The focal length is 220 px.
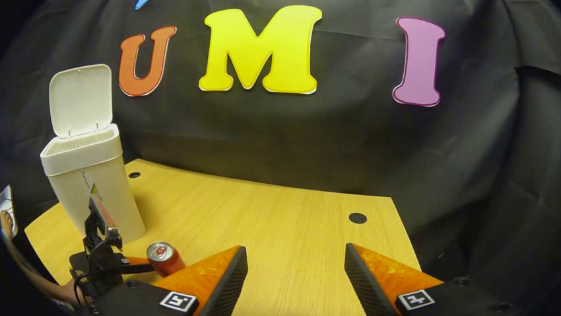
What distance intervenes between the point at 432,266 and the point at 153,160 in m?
1.434

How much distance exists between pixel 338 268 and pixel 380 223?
0.757 ft

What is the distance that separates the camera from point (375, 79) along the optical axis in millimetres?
485

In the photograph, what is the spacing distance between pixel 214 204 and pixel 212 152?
20.3 cm

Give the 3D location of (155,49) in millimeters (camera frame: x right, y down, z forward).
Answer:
(-448, -421, 550)

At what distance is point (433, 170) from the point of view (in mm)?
565

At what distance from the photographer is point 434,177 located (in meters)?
0.573

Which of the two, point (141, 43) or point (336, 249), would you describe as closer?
point (336, 249)

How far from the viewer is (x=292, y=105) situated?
567mm

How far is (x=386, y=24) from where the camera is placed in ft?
1.361

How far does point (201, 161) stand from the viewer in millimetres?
729

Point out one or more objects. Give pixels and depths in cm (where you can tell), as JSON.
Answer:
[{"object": "pop can", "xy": [164, 257], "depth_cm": 28.0}, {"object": "garbage bin", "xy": [95, 189]}]

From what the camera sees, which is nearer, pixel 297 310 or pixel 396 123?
pixel 297 310

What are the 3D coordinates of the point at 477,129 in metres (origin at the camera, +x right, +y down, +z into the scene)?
(0.641, -0.105, 0.460)

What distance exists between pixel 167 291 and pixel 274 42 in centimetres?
61.1

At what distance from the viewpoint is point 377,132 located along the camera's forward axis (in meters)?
0.559

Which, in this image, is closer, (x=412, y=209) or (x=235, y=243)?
(x=235, y=243)

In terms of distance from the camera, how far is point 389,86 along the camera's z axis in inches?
19.11
